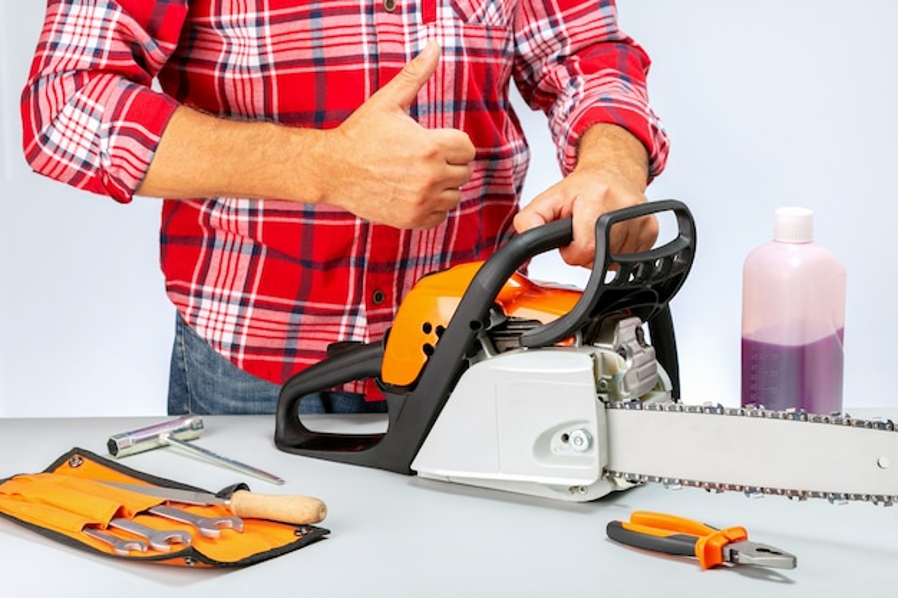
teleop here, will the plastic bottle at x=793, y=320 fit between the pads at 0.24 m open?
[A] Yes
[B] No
[A]
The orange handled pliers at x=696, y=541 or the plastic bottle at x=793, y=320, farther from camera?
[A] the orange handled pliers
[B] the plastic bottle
[B]
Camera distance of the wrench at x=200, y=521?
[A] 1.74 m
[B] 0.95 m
[A]
